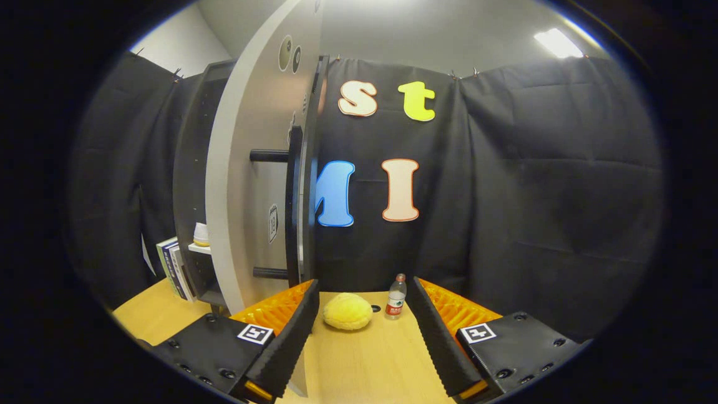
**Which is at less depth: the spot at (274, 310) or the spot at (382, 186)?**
the spot at (274, 310)

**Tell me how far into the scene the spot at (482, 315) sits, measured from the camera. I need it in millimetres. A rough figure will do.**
80 mm

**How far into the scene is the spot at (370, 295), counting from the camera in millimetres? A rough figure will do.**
866 mm

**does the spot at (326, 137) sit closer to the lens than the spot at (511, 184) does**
no

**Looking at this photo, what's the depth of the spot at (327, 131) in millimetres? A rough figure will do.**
853 mm

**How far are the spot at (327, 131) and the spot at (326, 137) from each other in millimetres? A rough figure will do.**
31 mm

